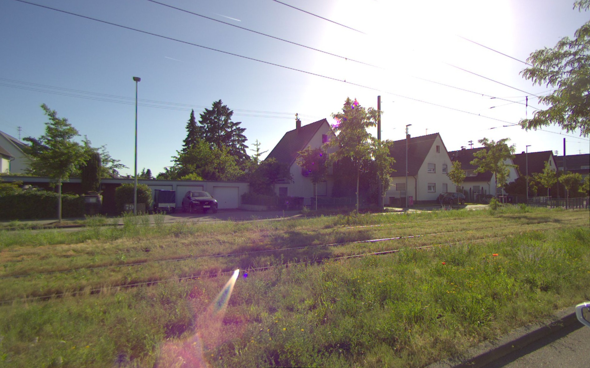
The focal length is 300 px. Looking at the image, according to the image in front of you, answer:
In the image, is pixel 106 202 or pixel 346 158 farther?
pixel 346 158

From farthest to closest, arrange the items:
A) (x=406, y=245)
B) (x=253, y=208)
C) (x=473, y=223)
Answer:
(x=253, y=208) → (x=473, y=223) → (x=406, y=245)

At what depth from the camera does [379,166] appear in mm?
26814

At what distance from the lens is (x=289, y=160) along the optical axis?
3154 cm

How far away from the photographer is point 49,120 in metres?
14.9

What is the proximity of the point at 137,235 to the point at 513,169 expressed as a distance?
64.2 meters

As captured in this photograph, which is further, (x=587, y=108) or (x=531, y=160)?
(x=531, y=160)

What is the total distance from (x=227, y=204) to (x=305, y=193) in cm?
847

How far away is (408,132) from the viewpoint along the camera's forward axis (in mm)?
46506

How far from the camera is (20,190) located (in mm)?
16969

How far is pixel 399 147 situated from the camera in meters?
47.5

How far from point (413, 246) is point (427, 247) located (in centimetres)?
36

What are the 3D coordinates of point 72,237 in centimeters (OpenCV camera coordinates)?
(-621, 137, 837)

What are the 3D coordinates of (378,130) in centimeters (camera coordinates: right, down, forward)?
(822, -544, 3053)

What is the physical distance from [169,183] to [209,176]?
834cm

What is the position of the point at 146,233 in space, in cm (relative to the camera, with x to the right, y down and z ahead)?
(-455, 137, 913)

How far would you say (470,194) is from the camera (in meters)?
50.2

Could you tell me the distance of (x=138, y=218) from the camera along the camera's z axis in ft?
34.6

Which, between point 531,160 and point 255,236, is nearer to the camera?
point 255,236

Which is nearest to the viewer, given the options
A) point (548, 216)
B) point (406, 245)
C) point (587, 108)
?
point (406, 245)

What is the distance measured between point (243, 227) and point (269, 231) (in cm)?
155

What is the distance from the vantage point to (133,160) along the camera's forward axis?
64.8 feet

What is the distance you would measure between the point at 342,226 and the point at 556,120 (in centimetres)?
719
